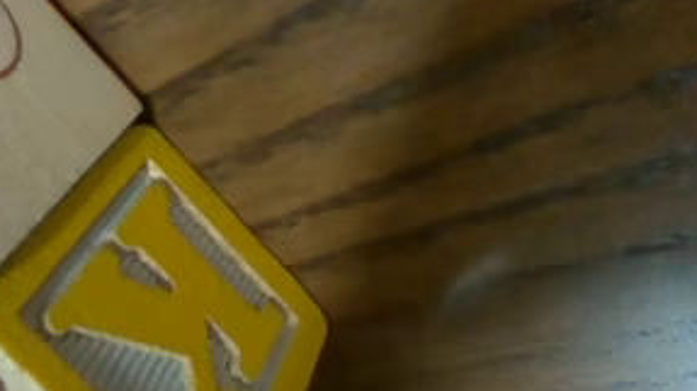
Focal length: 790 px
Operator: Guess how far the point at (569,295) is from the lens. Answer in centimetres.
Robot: Approximately 7.6 centimetres.
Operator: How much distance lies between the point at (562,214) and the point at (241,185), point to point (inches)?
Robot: Approximately 1.2 inches.
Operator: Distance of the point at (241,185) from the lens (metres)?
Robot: Approximately 0.078 metres.
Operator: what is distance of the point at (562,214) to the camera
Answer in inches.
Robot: Approximately 2.8 inches.
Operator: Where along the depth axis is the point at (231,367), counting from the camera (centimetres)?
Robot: Approximately 7.3 centimetres.
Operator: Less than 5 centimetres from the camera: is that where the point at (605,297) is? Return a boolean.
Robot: False
